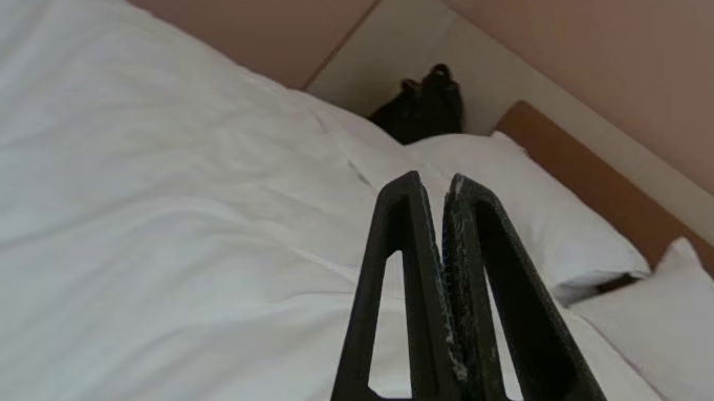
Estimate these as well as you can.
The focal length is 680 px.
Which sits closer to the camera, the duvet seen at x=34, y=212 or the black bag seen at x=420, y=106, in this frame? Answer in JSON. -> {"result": "duvet"}
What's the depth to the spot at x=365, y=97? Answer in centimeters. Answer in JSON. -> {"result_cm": 284.6}
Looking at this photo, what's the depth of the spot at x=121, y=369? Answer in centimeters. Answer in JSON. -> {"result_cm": 56.5}
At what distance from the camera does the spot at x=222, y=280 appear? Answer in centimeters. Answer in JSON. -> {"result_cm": 80.5}
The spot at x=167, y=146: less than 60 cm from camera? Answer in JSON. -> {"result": false}
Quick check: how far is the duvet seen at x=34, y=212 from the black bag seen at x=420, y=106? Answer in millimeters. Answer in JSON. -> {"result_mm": 1967}
